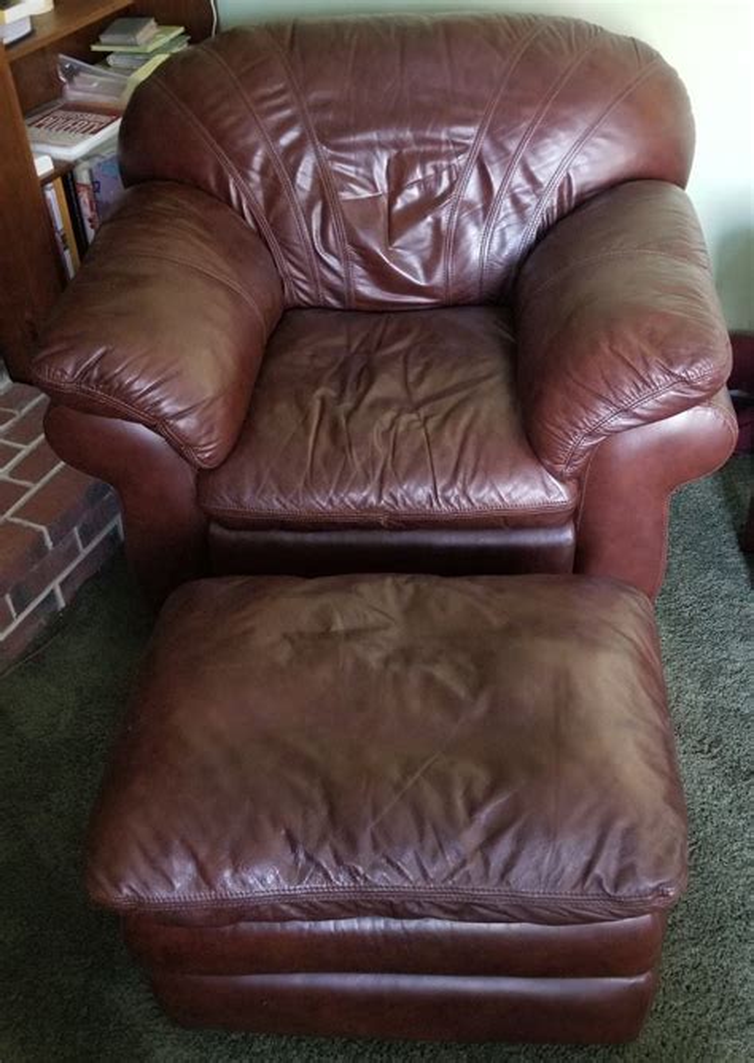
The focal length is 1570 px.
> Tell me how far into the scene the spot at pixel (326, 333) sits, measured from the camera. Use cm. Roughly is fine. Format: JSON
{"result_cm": 265}
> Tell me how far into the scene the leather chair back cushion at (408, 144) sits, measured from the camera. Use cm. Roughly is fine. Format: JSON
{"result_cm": 265}
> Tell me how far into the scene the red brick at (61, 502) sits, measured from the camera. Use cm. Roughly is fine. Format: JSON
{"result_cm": 270}
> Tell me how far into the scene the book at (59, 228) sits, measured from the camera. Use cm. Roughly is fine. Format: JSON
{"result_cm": 296}
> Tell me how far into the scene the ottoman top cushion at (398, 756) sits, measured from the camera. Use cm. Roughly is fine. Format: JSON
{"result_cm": 193}
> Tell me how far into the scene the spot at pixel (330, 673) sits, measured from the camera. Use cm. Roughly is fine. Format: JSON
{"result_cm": 202}
